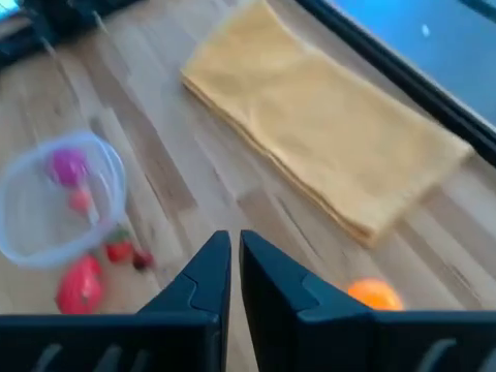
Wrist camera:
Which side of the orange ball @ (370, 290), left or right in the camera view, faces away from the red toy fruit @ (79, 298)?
right

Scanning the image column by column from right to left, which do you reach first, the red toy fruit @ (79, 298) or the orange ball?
the orange ball

